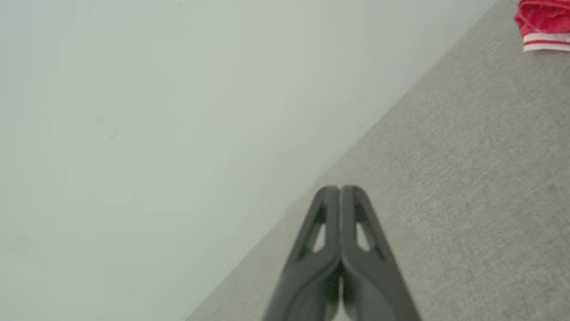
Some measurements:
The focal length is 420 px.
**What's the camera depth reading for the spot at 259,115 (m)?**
The spot at 259,115 sits about 0.690 m away.

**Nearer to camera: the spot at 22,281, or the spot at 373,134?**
Pretty sure it's the spot at 373,134.

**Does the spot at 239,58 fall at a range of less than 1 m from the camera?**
yes

